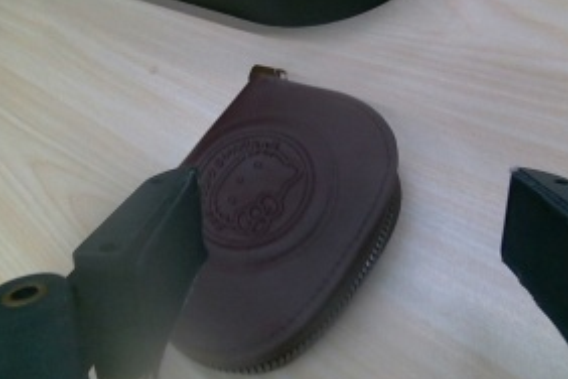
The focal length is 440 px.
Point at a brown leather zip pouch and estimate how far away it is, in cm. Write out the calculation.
Position in the image: (295, 156)
Edges: (228, 370), (324, 91)
Span in pixels = sqrt((324 - 228)^2 + (370 - 91)^2) = 295 px
Actual span ≈ 10.7 cm
Distance = focal length * actual span / span in pixels = 440 * 10.7 / 295 = 16.0 cm
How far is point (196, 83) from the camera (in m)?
0.235
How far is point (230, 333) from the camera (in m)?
0.138
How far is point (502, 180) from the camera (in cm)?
16.9
